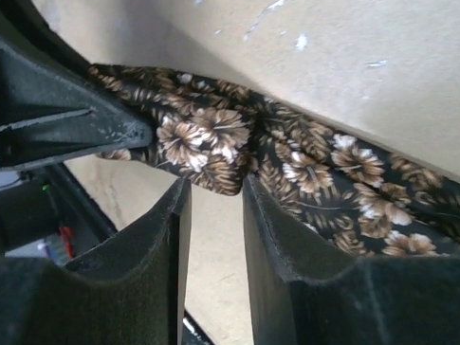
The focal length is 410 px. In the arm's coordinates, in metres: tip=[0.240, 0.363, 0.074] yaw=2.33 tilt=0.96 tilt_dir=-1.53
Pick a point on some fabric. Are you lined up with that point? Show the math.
Fabric: at (379, 205)
Going straight down, the gripper lands at: (312, 148)
Offset right in the picture ~ 0.036 m
Offset up in the picture ~ -0.014 m
Picture right, in the arm's axes = (cos(yaw), sin(yaw)) = (cos(2.33), sin(2.33)) = (-0.688, 0.725)
Picture up, in the arm's axes = (-sin(yaw), cos(yaw)) = (-0.725, -0.688)
Move = offset right * picture right + offset up * picture up = 0.036 * (-0.688, 0.725) + (-0.014) * (-0.725, -0.688) = (-0.015, 0.036) m
Goal = tip + move = (0.240, 0.363) + (-0.015, 0.036) = (0.225, 0.399) m
Distance to move = sqrt((-0.015)**2 + 0.036**2) = 0.039 m
Lined up (within 0.02 m)? 0.039 >= 0.02, so no
